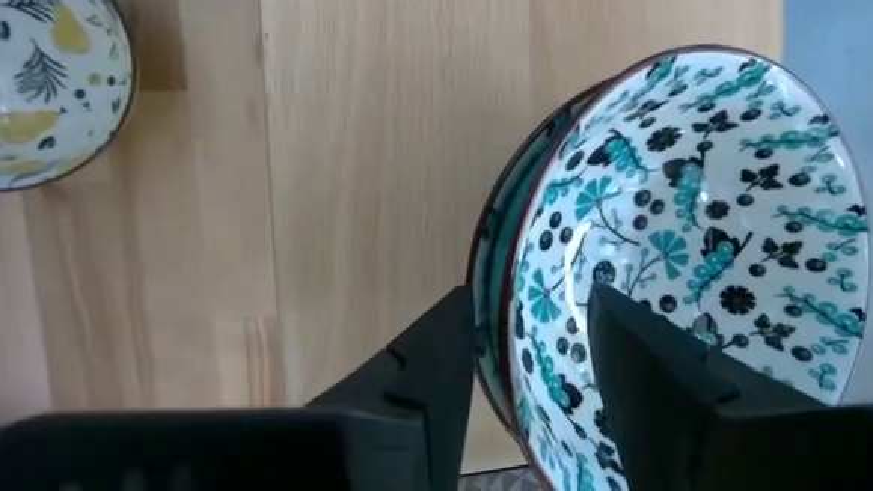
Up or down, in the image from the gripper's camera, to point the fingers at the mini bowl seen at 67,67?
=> Shift up, then it points at the mini bowl seen at 67,67.
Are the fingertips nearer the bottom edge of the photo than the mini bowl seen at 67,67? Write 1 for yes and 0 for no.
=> 1.
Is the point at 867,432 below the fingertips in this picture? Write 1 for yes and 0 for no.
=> 1.
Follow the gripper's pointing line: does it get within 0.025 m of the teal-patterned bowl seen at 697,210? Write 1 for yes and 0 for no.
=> 0
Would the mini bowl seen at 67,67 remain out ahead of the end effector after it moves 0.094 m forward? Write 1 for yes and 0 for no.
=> 1
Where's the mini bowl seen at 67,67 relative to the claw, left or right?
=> My answer: left.
